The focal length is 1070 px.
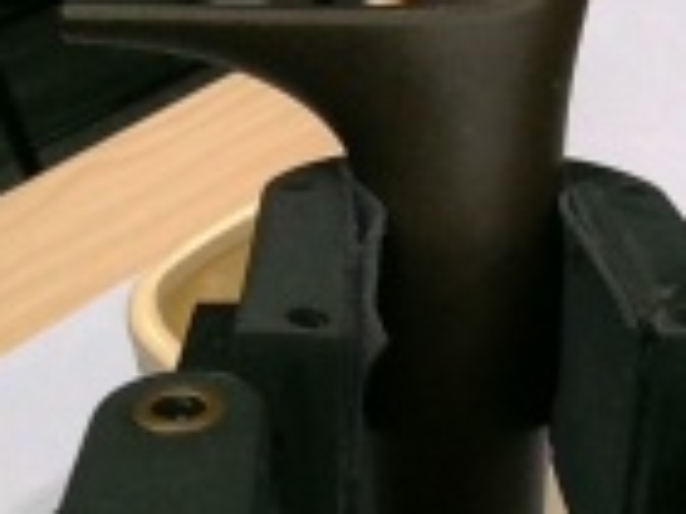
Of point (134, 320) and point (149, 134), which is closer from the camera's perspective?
point (134, 320)

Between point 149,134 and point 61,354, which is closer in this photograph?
point 61,354

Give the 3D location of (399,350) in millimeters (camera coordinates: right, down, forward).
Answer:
(5, 9, 99)

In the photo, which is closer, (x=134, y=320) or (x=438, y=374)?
(x=438, y=374)

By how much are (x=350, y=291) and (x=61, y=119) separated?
1.48m

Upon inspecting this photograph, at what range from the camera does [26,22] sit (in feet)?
5.55

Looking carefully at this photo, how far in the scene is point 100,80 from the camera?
1.56 metres

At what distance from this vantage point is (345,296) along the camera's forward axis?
0.268ft

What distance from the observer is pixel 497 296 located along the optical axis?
9.8cm

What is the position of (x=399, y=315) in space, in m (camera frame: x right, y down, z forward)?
(0.005, 0.005, 0.099)

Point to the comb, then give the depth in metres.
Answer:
(458, 154), 0.096 metres

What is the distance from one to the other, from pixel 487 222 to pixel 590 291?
1.2 cm

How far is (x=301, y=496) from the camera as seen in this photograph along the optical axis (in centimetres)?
8.0

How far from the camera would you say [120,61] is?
5.239 feet

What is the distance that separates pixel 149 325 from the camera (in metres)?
0.20

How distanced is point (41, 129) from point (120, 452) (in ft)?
4.87

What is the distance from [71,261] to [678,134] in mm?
239

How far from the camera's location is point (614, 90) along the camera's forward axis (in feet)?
1.42
